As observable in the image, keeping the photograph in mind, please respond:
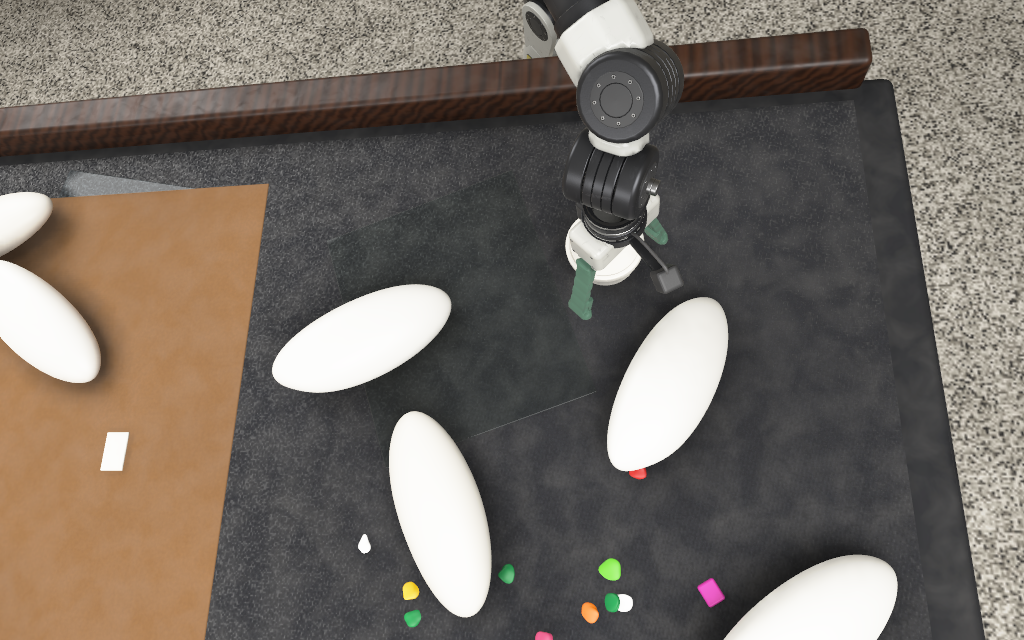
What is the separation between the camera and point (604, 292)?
986mm

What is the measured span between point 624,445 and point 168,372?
26.67 inches

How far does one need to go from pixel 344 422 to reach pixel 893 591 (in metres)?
0.697

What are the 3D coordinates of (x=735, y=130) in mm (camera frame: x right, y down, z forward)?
(319, -271, 1028)

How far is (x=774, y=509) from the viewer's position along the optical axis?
2.837 feet

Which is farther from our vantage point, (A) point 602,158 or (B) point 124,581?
(B) point 124,581

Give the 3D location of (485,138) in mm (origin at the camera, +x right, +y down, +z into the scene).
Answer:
(-40, -276, 1094)

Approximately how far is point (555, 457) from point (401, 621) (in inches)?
11.00

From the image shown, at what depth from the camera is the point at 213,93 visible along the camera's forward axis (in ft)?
3.729

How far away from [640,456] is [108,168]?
988 millimetres

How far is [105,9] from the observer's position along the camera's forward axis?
2391 millimetres

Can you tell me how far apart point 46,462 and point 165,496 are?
0.205 metres

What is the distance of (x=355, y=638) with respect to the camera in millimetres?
900

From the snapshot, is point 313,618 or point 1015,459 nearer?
point 313,618

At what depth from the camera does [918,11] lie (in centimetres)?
188.5

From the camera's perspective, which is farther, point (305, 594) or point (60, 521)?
point (60, 521)

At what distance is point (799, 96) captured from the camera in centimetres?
103.0

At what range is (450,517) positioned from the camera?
2.799 feet

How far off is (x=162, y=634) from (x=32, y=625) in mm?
195

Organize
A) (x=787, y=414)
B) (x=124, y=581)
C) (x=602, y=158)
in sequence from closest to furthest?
(x=602, y=158), (x=787, y=414), (x=124, y=581)

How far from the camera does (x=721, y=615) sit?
2.753ft

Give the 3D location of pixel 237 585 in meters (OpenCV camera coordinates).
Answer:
(-0.361, 0.349, 0.946)

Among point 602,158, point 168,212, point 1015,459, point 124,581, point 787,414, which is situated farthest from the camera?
point 1015,459
